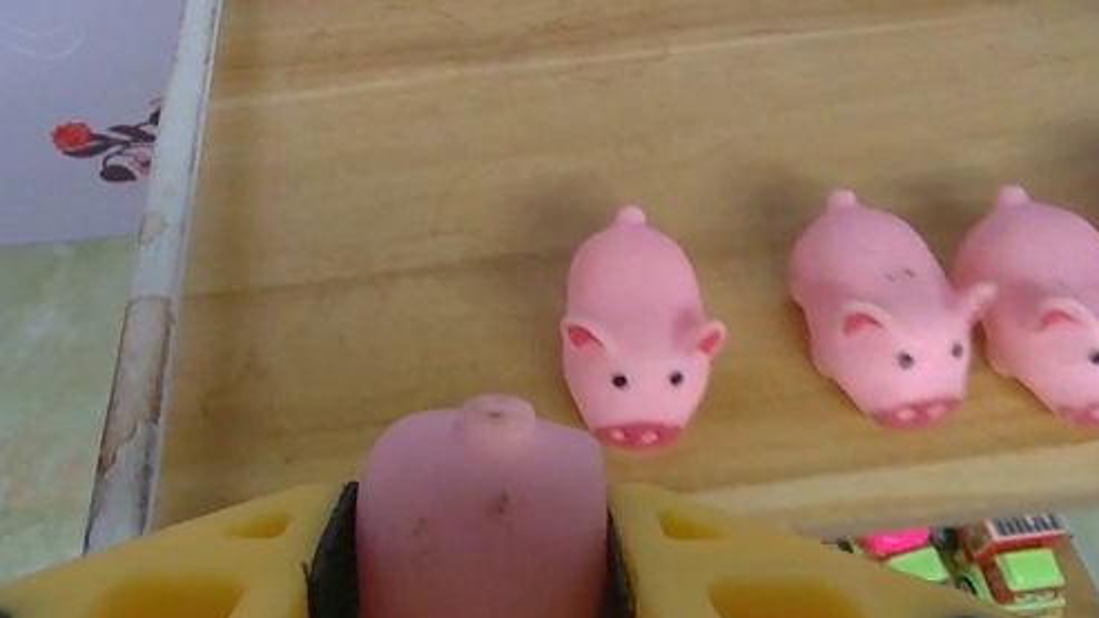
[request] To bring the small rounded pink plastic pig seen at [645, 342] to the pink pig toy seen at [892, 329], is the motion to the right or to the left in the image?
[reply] right
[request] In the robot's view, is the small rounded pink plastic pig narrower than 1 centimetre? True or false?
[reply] false
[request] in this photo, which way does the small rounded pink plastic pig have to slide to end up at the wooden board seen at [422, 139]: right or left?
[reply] left
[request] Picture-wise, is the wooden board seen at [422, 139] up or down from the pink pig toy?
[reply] up
